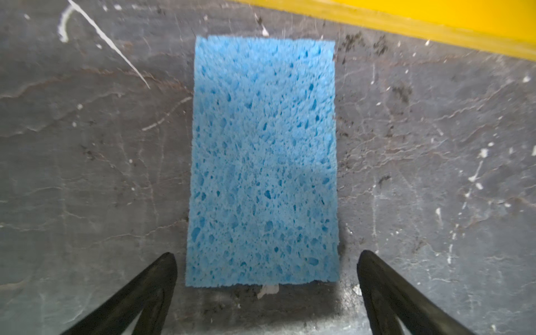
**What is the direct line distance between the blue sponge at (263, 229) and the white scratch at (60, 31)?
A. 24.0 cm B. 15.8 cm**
B

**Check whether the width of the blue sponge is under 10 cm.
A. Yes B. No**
A

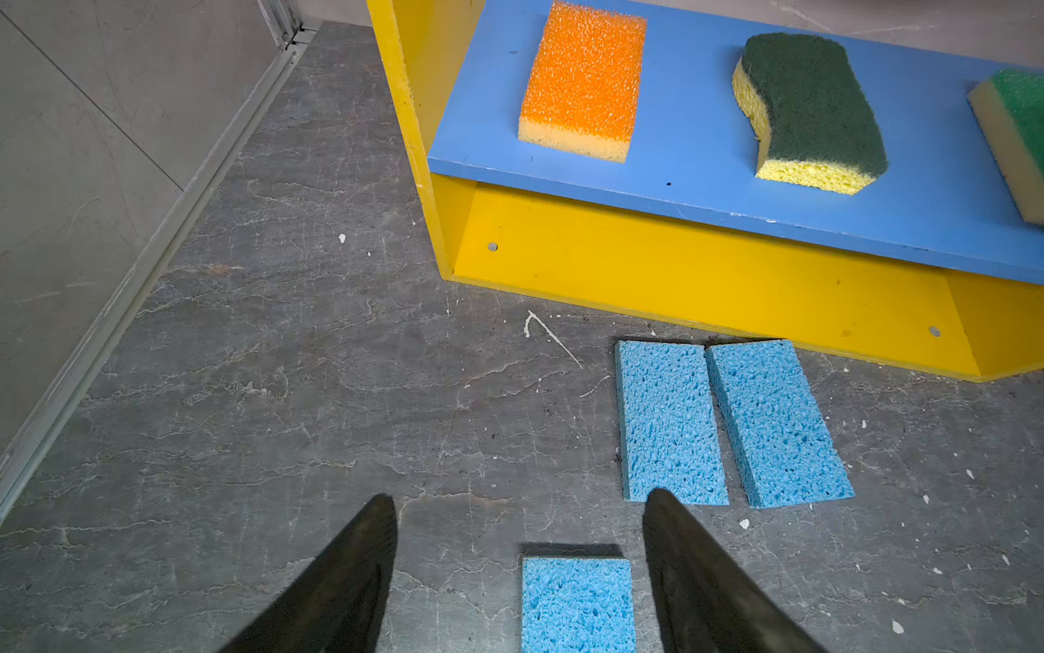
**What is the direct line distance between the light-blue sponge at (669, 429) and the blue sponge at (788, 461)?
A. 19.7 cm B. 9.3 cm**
B

